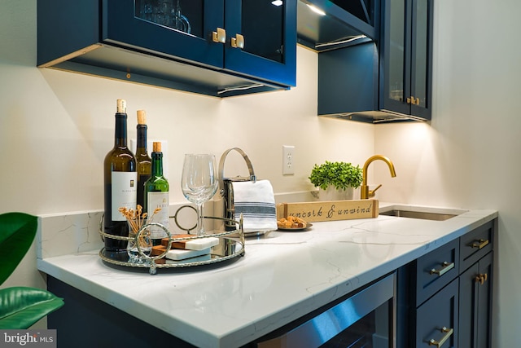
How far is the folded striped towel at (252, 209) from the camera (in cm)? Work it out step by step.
Opposite edges: (256, 180), (256, 232)
True span ≈ 17.0 cm
Span in the image = 232 - 180 = 52 px
Focal length ≈ 390 px
Depth = focal length * true span / span in the image = 390 * 17.0 / 52 = 127.5 cm
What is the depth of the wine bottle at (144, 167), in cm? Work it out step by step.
Opposite edges: (141, 109), (144, 211)
True span ≈ 27.6 cm
Span in the image = sqrt((144 - 141)^2 + (211 - 109)^2) = 102 px
Depth = focal length * true span / span in the image = 390 * 27.6 / 102 = 105.5 cm
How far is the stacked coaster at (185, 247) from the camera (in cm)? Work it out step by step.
Opposite edges: (151, 251), (219, 242)
True span ≈ 16.5 cm
Span in the image = sqrt((219 - 151)^2 + (251 - 242)^2) = 69 px
Depth = focal length * true span / span in the image = 390 * 16.5 / 69 = 93.3 cm
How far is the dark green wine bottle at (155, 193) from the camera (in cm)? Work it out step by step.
Opposite edges: (157, 141), (156, 245)
True span ≈ 27.0 cm
Span in the image = sqrt((157 - 156)^2 + (245 - 141)^2) = 104 px
Depth = focal length * true span / span in the image = 390 * 27.0 / 104 = 101.2 cm
